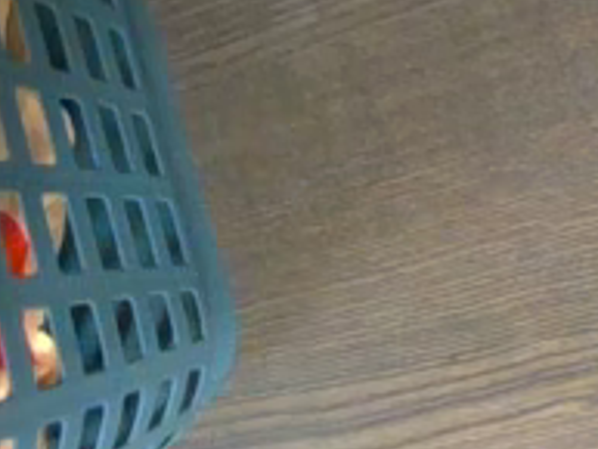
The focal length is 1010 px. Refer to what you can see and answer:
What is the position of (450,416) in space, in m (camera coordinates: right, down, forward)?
(0.062, 0.076, 0.406)

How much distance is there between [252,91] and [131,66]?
5.0cm

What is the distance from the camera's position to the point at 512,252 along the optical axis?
1.286ft

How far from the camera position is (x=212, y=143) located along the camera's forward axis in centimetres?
45.0

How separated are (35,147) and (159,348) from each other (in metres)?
0.085

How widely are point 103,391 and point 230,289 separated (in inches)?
4.51

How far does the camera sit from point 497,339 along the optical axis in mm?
396

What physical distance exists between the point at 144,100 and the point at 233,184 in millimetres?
52

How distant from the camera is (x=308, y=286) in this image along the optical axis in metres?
0.432

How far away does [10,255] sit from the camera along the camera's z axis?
326 mm

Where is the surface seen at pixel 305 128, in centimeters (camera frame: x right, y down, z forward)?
(0.4, -4.1, 43.1)

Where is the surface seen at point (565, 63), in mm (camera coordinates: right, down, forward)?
(104, -63, 380)

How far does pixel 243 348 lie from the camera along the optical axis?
1.462 ft

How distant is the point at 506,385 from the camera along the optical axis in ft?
1.296

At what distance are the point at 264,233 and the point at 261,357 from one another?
5.2cm

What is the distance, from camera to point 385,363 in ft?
1.369

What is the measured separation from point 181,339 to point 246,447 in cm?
7.2

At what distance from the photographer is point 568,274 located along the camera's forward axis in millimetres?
383
